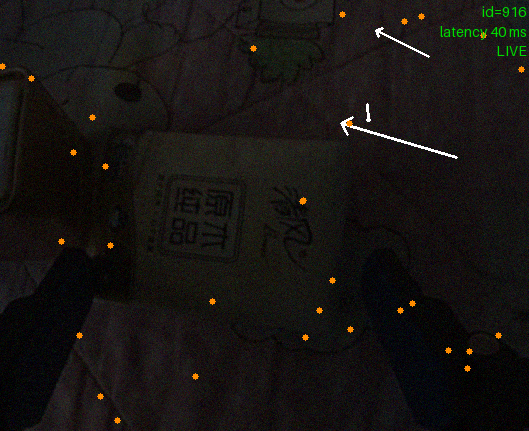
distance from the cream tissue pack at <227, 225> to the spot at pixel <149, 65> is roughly 0.085 m
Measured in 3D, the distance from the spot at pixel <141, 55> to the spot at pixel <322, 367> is 0.136 m.
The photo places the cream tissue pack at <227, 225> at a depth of 0.120 m.
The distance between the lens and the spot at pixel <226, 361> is 0.134 m.
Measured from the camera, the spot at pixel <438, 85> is 0.157 m away.
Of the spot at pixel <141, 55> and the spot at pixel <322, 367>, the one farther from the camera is the spot at pixel <141, 55>.
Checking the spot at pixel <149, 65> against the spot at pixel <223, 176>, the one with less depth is the spot at pixel <223, 176>.
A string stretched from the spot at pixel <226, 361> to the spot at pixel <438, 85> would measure 0.125 m.
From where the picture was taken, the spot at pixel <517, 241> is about 0.139 m away.
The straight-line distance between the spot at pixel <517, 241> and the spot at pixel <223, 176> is 0.105 m.
